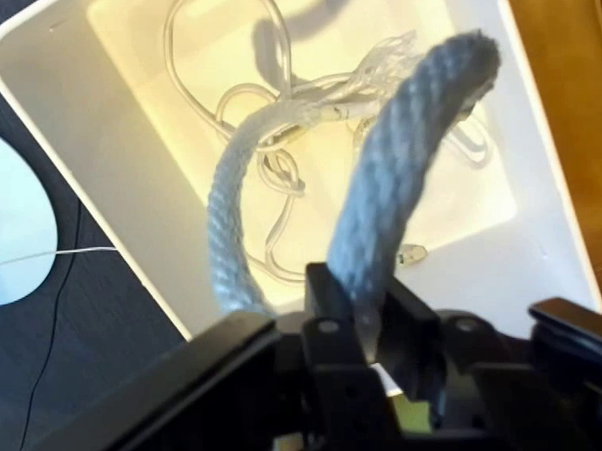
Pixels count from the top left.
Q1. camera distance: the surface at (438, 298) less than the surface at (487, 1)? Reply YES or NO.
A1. NO

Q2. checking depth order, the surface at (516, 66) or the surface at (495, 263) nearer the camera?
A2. the surface at (516, 66)

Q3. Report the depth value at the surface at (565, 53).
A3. approximately 19.5 in

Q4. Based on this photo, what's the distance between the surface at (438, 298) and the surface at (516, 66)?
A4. approximately 9.8 in

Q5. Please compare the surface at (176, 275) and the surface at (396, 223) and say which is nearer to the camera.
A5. the surface at (396, 223)

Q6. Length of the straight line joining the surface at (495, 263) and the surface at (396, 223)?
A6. approximately 16.5 in

